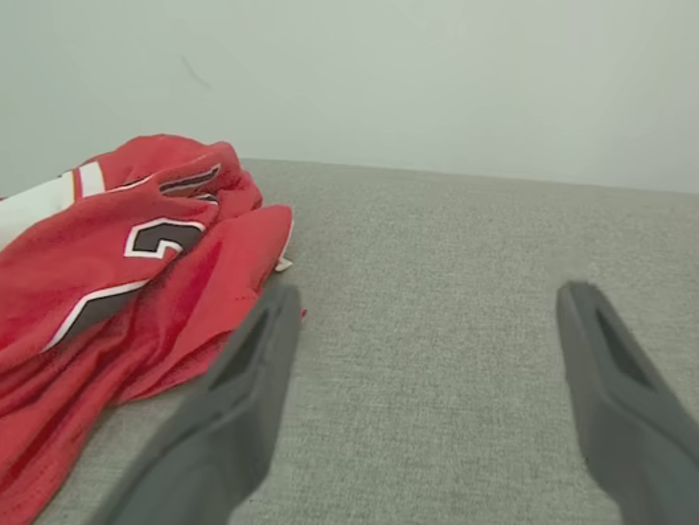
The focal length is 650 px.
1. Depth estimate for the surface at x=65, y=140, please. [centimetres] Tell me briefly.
Measured from the camera, the surface at x=65, y=140 is 74.6 cm away.
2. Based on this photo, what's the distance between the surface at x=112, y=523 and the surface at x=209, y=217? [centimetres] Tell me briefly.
The 3D distance between the surface at x=112, y=523 and the surface at x=209, y=217 comes to 24.6 cm.
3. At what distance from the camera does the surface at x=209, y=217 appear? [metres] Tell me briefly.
The surface at x=209, y=217 lies at roughly 0.306 m from the camera.
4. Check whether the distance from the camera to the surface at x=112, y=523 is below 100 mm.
Yes
